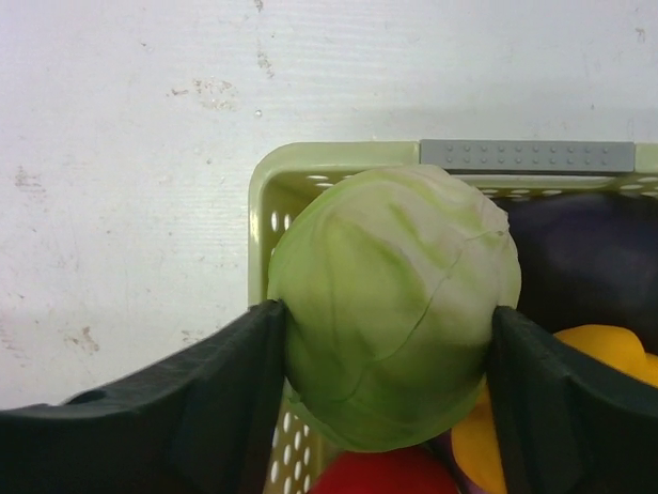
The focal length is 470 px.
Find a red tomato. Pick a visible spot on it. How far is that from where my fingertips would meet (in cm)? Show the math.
Where the fingertips would meet: at (385, 313), depth ≈ 14.9 cm
Red tomato: at (396, 481), depth ≈ 19.5 cm
Forward = object depth - fingertip depth = 19.5 - 14.9 = 4.6 cm
Right of the fingertips ≈ 0.4 cm
Down from the fingertips ≈ 7.7 cm
Total distance = sqrt(forward^2 + right^2 + down^2) = sqrt(4.6^2 + 0.4^2 + 7.7^2) = 9.0 cm
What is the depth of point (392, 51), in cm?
25.5
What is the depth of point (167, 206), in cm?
26.2
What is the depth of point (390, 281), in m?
0.124
